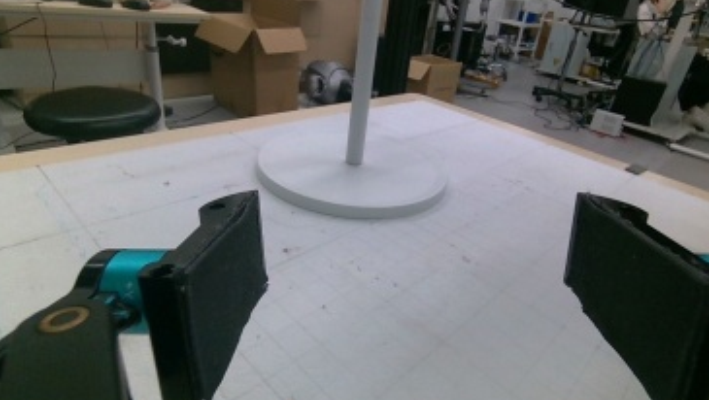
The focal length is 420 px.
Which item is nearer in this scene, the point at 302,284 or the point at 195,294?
the point at 195,294

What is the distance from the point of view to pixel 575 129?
3146 millimetres

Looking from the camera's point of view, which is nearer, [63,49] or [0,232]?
[0,232]

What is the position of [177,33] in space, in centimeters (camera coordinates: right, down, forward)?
(-97.5, -92.0, 236.1)

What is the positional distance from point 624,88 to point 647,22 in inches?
25.27

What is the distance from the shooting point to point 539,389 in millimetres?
239

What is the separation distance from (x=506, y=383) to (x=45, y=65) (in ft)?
6.869

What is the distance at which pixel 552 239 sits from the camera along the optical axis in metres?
0.388

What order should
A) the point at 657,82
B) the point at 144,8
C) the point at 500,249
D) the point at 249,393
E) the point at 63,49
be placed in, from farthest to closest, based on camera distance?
1. the point at 657,82
2. the point at 63,49
3. the point at 144,8
4. the point at 500,249
5. the point at 249,393

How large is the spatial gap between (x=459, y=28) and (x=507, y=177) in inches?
139.08

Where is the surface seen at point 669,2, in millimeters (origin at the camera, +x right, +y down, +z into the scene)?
(2545, -1595, 3240)

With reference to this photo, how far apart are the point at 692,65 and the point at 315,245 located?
4155 mm

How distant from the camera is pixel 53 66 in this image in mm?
1749

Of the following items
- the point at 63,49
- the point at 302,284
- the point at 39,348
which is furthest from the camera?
the point at 63,49

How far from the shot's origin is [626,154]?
2763mm

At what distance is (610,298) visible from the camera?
82 millimetres

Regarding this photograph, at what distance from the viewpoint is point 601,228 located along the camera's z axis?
86mm

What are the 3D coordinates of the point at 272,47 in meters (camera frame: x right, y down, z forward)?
(-0.420, -0.790, 2.195)

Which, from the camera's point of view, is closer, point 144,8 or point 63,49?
point 144,8

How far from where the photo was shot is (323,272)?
12.42 inches

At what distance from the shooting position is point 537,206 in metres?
0.445

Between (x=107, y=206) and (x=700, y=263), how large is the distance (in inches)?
15.69

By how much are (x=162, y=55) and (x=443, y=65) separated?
1756 mm
